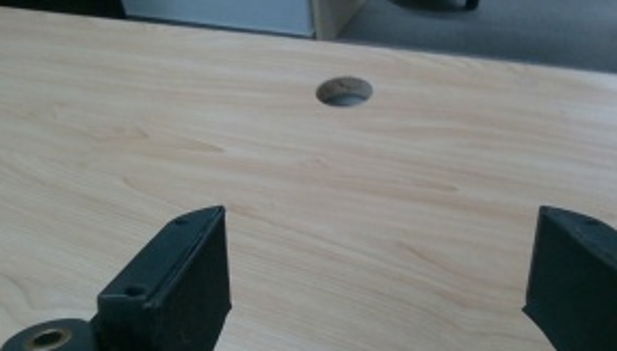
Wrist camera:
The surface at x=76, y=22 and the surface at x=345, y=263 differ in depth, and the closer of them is the surface at x=345, y=263.
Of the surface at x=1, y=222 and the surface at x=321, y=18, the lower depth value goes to the surface at x=1, y=222.
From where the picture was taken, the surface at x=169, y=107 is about 423 mm away.
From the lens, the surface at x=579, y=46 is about 1592 mm away.
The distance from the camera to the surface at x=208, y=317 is 84 mm.
